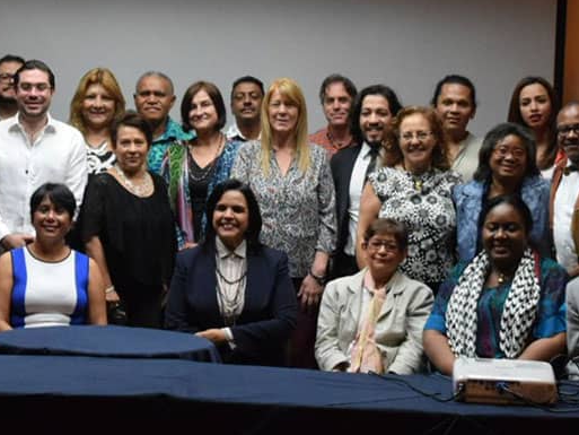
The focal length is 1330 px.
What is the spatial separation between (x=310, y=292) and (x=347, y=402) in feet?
6.69

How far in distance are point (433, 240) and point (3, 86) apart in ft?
6.87

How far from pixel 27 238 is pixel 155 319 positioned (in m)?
0.60

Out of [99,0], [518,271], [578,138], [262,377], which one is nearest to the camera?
[262,377]

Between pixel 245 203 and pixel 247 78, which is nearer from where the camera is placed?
pixel 245 203

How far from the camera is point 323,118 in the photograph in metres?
6.76

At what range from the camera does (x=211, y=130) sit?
547cm

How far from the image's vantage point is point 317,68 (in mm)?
6858

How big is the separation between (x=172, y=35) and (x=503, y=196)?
2.78 m

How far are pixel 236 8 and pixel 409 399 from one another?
396 centimetres

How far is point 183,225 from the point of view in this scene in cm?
534

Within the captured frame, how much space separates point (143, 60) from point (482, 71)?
174cm

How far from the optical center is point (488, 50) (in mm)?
6915

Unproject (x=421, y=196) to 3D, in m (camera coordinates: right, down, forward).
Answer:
(0.48, -0.08, 4.94)

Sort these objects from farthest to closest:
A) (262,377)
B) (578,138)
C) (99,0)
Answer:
(99,0), (578,138), (262,377)

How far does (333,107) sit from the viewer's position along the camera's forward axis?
5.68m

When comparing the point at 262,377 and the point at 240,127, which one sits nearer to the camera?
the point at 262,377

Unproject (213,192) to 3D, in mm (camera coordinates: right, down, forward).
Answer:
(-274, -90, 4804)

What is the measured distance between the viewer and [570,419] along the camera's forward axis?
3.05 m

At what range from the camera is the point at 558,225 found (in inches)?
199

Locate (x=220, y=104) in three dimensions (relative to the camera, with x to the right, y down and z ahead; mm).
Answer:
(-285, -467, 5490)

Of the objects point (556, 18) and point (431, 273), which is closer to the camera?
point (431, 273)

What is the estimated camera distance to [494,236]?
13.6ft
